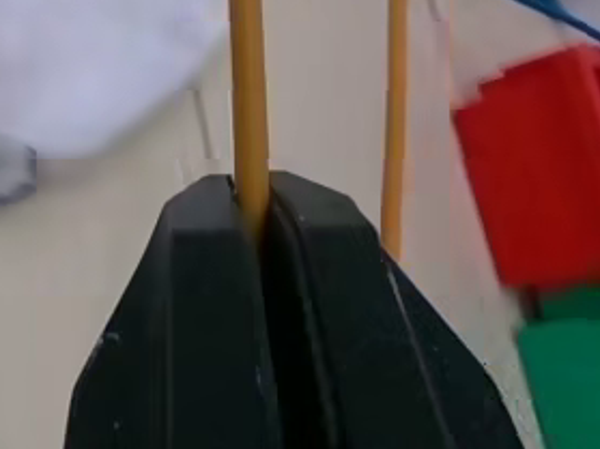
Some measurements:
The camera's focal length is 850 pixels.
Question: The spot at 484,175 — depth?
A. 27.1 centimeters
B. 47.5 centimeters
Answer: B

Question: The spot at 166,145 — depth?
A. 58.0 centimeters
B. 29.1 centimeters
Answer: B

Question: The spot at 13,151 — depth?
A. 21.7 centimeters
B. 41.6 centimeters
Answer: A

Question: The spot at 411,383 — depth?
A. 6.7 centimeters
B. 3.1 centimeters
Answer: A

